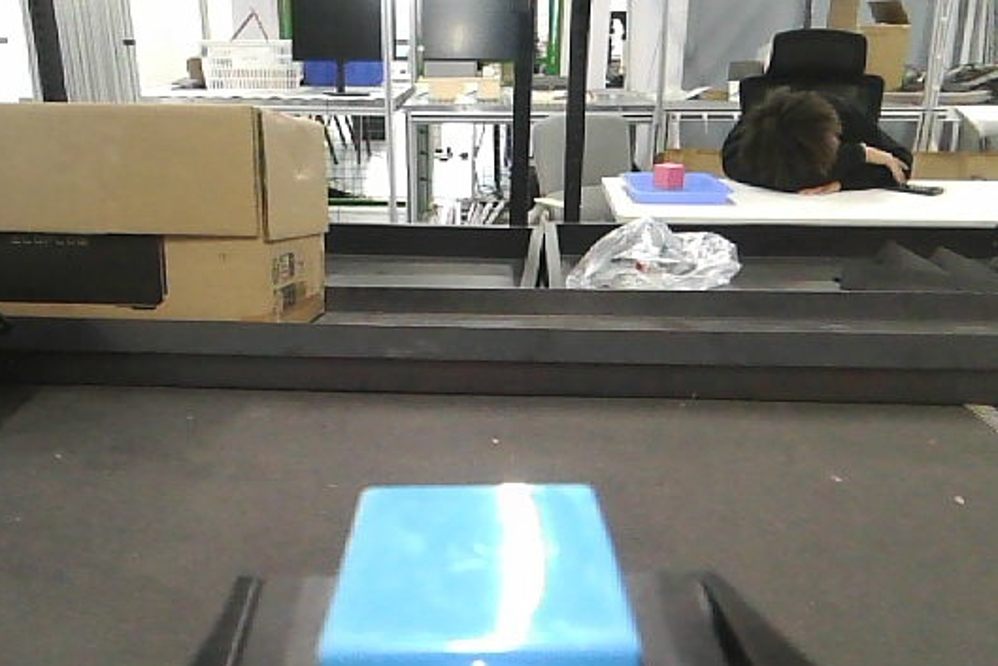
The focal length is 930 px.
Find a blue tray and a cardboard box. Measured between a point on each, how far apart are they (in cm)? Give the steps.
Blue tray: pixel (702, 189), depth ≈ 218.1 cm
Cardboard box: pixel (223, 170), depth ≈ 93.1 cm
Gap across the image ≈ 82.2 cm
Depth gap = 218.1 − 93.1 = 125.0 cm
Total distance = √(gap across the image² + depth gap²) = √(82.2² + 125.0²) = 149.6 cm
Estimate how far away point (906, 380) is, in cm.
92.8
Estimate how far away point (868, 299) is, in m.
1.156
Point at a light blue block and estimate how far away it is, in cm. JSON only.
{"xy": [480, 648], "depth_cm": 8.3}
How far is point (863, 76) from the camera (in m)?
2.709
